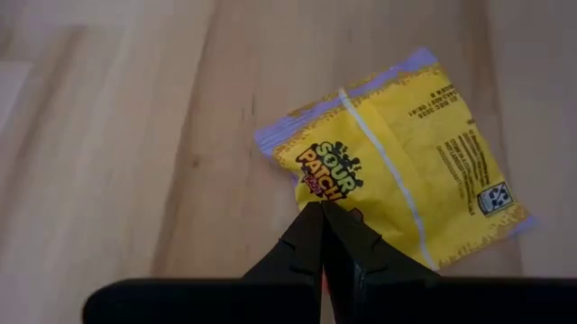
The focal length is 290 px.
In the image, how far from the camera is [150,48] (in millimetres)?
147

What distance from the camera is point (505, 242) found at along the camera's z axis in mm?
105

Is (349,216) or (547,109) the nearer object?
(349,216)

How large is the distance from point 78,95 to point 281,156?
109 millimetres

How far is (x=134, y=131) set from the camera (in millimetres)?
133

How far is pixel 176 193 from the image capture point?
122mm

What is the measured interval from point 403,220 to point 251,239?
5.7cm

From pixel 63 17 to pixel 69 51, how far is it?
0.082 ft

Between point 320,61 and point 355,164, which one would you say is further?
point 320,61

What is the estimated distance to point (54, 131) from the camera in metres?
0.137

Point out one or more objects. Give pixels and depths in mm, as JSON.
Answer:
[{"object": "Sour Patch packet", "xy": [396, 162], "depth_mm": 106}]

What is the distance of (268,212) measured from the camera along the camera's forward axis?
116mm

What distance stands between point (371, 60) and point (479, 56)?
1.87 inches

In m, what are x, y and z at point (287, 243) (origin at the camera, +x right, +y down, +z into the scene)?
(-0.001, 0.019, 0.072)

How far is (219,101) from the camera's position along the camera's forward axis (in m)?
0.134

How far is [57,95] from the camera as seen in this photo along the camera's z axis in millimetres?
143

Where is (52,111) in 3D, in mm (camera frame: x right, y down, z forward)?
(-115, -26, 140)

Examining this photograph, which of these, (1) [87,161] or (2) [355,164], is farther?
(1) [87,161]
